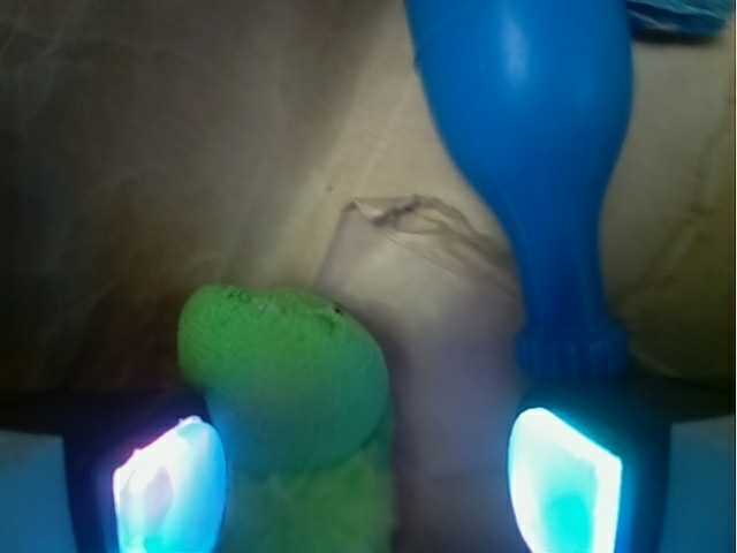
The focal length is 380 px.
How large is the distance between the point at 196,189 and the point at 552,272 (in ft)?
0.229

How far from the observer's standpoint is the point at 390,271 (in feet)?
0.253

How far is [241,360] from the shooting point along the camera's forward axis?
0.068 m

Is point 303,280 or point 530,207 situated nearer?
point 530,207

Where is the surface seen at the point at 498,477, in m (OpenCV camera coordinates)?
(0.029, 0.039, 0.073)

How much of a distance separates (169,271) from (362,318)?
0.042 meters

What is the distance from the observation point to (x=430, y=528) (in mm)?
76

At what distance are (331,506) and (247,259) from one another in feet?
0.171

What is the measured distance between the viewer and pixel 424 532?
3.01 inches

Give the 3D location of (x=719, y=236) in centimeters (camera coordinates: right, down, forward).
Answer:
(6.6, -0.8, 6.1)

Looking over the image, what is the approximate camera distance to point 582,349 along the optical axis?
2.38 inches

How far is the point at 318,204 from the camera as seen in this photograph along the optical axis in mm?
81

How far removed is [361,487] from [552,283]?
0.051m

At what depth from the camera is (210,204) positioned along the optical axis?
0.079 m

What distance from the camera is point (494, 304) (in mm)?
72

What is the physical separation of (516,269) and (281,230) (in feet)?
0.157

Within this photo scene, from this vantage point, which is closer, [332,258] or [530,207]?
[530,207]

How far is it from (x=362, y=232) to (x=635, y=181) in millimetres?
52

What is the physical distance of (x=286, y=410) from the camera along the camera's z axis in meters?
0.069

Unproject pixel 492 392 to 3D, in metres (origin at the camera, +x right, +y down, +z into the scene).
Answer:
(0.027, 0.021, 0.073)
